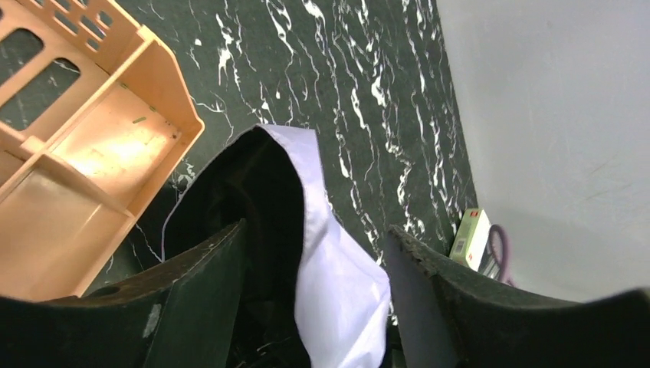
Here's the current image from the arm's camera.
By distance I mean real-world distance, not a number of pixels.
> Tell me the distance between pixel (26, 28) and pixel (426, 133).
495 millimetres
> Is distance camera to the small green box at (469, 238) smaller than 1000 millimetres? Yes or no?
yes
> Report the point-to-point distance between the fabric at (337, 284) and the small green box at (469, 238).
470 millimetres
> Where along the depth axis is pixel (620, 229), counting from the camera?
558 millimetres
> Say the depth of the fabric at (337, 284).
186 millimetres
